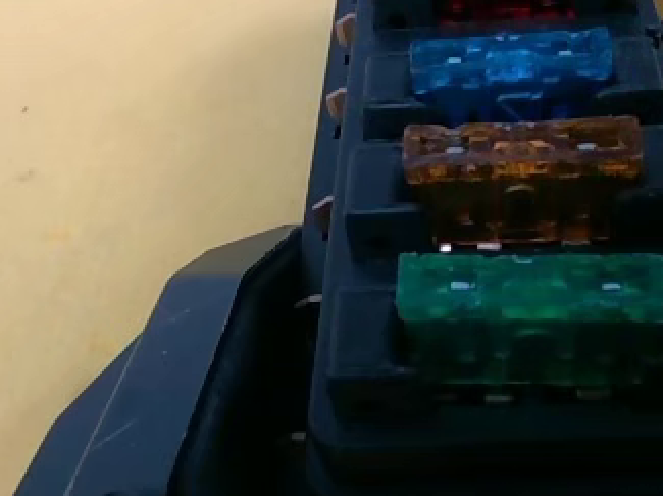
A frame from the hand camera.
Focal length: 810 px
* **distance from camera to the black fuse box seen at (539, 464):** 2.5 inches
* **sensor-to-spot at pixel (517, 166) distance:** 2.9 inches
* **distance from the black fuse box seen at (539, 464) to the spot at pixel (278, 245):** 1.4 inches
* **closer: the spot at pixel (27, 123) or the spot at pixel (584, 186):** the spot at pixel (584, 186)
